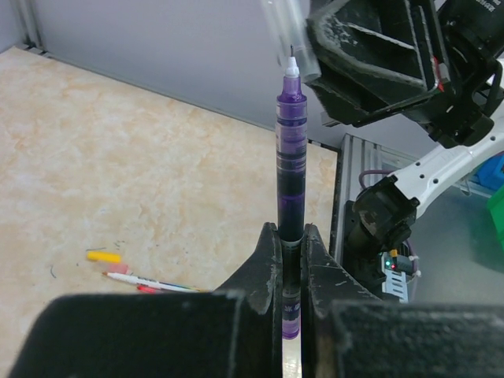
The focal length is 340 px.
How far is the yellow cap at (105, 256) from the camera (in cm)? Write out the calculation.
Real size ~ 4.2 cm
Edges: (88, 254), (120, 258)
Size in the image = sqrt((120 - 88)**2 + (258 - 254)**2) = 32 px
Distance = focal length * real size / size in the image = 340 * 4.2 / 32 = 44.6 cm
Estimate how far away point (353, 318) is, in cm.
3.3
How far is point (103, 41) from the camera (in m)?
0.728
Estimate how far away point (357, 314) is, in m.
0.033
